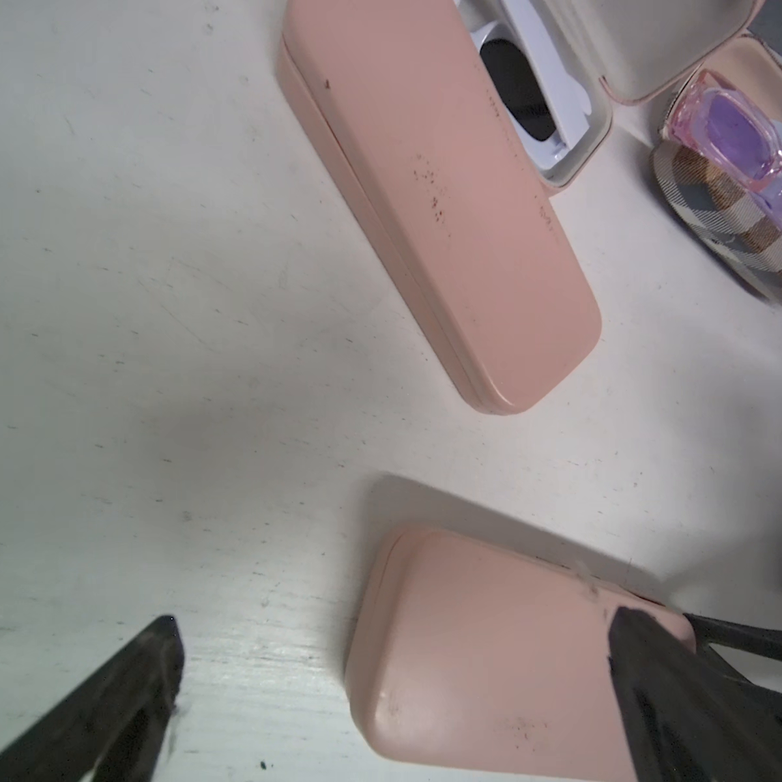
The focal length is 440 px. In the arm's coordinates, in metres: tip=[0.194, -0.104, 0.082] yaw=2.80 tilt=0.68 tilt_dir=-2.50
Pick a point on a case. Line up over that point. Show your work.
Case: at (489, 651)
Spot straight below the gripper: (320, 546)
Gap right in the picture: about 0.057 m
Gap up in the picture: about -0.034 m
Picture right, in the arm's axes = (cos(yaw), sin(yaw)) = (cos(2.80), sin(2.80)) = (-0.942, 0.335)
Picture up, in the arm's axes = (-sin(yaw), cos(yaw)) = (-0.335, -0.942)
Move = gap right * picture right + gap up * picture up = 0.057 * (-0.942, 0.335) + (-0.034) * (-0.335, -0.942) = (-0.042, 0.051) m
Target = tip + move = (0.194, -0.104) + (-0.042, 0.051) = (0.152, -0.053) m
Length of the move = sqrt((-0.042)^2 + 0.051^2) = 0.066 m
Lined up already (within 0.02 m)? 0.066 >= 0.02, so no
